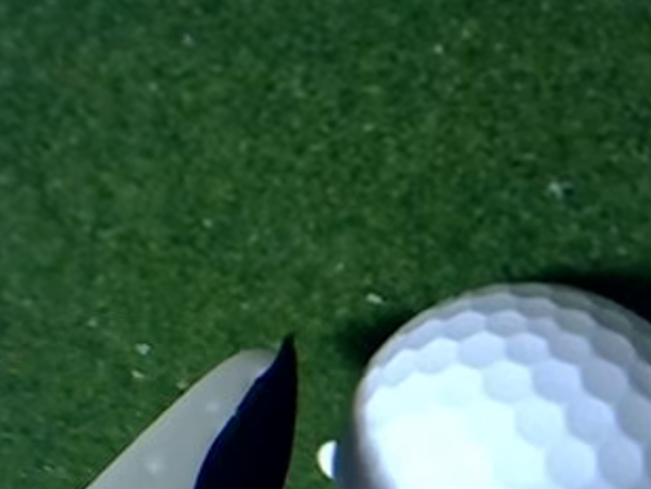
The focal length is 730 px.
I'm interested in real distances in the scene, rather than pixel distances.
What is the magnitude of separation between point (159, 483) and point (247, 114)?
2.10 inches

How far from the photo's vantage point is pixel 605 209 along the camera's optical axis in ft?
0.38

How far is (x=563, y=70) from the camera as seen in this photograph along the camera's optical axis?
108 millimetres

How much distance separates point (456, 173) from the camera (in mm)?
112

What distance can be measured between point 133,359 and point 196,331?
0.01 m

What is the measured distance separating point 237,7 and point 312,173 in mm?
25

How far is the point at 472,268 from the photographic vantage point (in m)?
0.12

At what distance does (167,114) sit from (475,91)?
43 mm

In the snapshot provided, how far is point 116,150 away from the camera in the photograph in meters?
0.10

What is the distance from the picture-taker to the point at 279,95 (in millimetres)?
105

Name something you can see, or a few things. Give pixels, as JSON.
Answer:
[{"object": "golf ball", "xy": [538, 477]}]

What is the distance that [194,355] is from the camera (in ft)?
0.39

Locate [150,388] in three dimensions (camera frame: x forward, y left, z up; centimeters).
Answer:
(12.0, 3.0, -2.4)

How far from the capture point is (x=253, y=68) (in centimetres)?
10.3

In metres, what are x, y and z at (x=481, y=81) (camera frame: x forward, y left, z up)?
(0.107, -0.022, 0.022)
